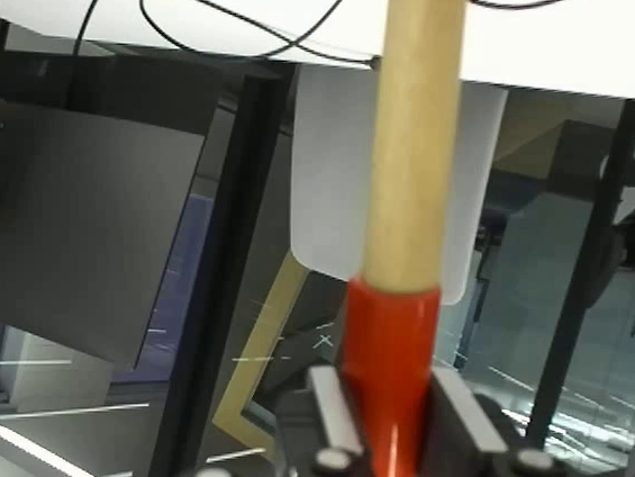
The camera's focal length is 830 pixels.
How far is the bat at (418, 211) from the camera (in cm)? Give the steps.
Actual span: about 1.4 cm
Edges: (370, 207), (445, 214)
Span in the image = sqrt((445 - 370)^2 + (214 - 207)^2) = 75 px
Depth = focal length * actual span / span in the image = 830 * 1.4 / 75 = 15.5 cm
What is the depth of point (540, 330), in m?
5.088
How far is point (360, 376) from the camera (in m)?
0.160
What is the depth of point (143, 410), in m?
5.756
